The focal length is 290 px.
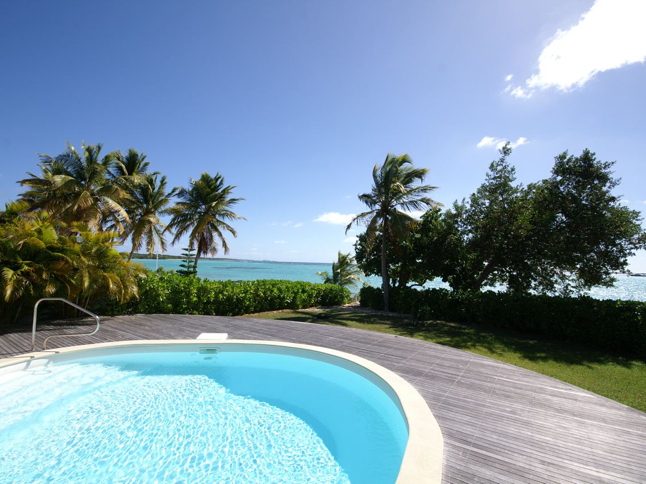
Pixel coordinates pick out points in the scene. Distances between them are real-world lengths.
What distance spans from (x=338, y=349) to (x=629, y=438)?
14.5 feet

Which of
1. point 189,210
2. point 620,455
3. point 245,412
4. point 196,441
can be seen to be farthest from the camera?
point 189,210

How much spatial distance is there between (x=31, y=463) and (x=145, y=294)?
689 centimetres

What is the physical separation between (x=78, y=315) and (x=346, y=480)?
9.36 meters

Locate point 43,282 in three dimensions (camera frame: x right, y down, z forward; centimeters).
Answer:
(-659, 97, 656)

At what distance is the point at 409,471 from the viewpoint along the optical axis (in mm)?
2529

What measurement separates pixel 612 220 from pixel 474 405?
11.5 meters

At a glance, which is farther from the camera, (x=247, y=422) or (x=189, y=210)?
(x=189, y=210)

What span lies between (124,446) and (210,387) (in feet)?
6.25

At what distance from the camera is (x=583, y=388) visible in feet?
17.2

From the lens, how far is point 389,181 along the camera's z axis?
14.4 metres

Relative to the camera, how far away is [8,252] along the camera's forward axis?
6.41 m

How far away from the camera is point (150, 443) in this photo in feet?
12.1

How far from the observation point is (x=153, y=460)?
3372mm

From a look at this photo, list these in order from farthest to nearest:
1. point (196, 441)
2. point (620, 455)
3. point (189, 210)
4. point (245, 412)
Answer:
1. point (189, 210)
2. point (245, 412)
3. point (196, 441)
4. point (620, 455)

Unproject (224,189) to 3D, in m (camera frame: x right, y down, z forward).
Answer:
(-6.52, -3.46, 18.87)

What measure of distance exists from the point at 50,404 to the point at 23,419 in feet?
1.26

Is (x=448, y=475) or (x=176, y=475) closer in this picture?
(x=448, y=475)

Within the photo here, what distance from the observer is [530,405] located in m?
4.15

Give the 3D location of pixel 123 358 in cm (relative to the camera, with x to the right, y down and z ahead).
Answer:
(-433, 251, 610)

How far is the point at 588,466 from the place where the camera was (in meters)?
2.82

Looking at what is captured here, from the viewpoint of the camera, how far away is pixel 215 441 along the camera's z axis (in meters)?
3.83

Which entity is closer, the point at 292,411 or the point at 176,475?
the point at 176,475
